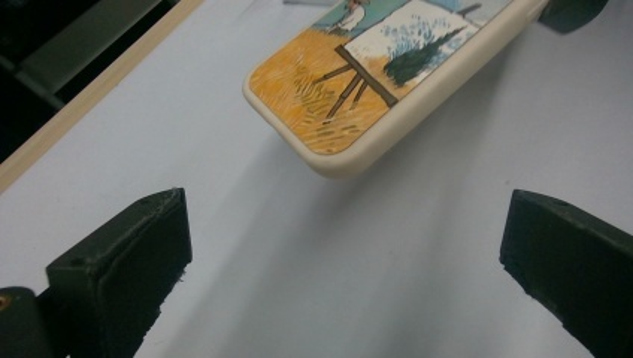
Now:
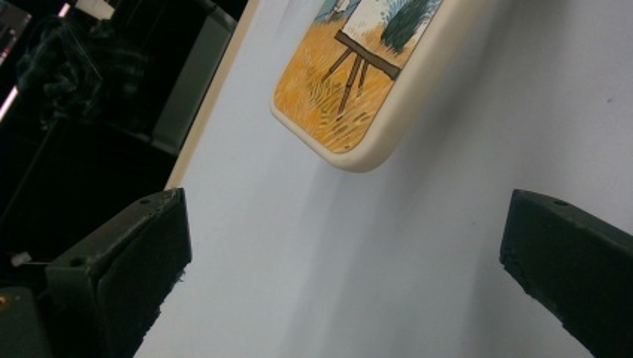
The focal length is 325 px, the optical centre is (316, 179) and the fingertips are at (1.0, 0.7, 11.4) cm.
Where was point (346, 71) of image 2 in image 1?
[342, 83]
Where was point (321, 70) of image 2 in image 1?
[314, 73]
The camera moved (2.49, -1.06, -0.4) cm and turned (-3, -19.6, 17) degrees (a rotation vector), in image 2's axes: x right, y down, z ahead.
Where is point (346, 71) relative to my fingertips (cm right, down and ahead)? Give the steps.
Same point in image 1: (342, 83)
Lens distortion: small
Without the rotation = (342, 83) rotated by (3, 19.6, -17) degrees = (425, 35)
Disparity in x = 425 - 346 = 79 px
Pixels from centre = 425 - 316 = 109 px
Depth = (focal length × move right - pixels from centre × move ahead) / disparity = (325 × 2.49 - 109 × (-0.4)) / 79 = (809.25 - (-43.6)) / 79 = 852.85 / 79 = 10.8 cm
Right of the camera = (x - centre x) × depth / focal length = (346 - 316) × 10.8 / 325 = 1.0 cm
Down from the camera = (y - centre y) × depth / focal length = (71 - 179) × 10.8 / 325 = -3.6 cm
Offset = (right, down, depth) - fingertips = (1.0, -3.6, 10.8) - (1.0, 0.7, 11.4) = (0.0, -4.3, -0.6) cm
If I closed now, would that point be between the fingertips? no
